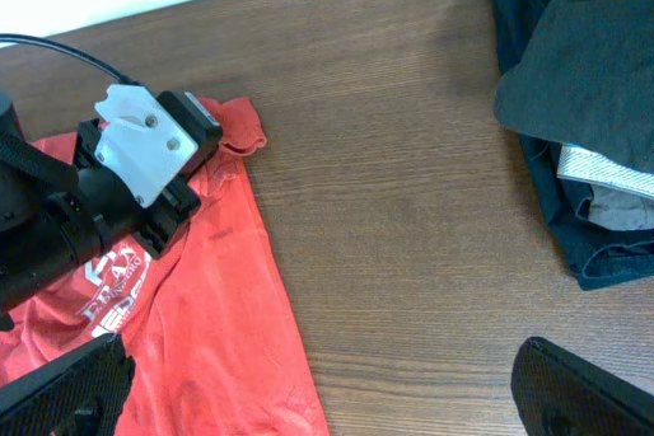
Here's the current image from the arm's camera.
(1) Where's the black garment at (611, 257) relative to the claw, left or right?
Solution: right
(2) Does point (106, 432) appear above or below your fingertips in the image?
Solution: below
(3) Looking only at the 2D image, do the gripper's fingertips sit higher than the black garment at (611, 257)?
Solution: no
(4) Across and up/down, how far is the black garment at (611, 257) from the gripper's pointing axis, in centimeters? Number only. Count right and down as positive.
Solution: [20.2, 8.1]
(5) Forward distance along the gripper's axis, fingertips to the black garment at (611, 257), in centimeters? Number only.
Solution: 17.6
